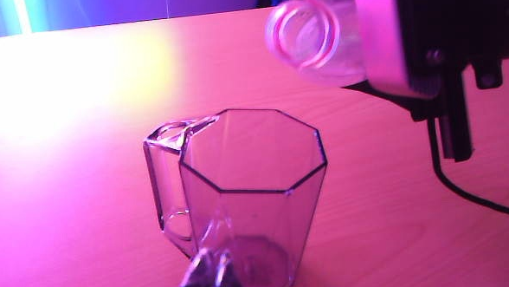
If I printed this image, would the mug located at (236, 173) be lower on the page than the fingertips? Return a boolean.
False.
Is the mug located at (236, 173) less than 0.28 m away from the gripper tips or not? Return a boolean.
True
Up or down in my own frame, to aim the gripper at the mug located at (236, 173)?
The gripper should go down.
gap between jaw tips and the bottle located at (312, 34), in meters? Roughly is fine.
0.14 m in a straight line.
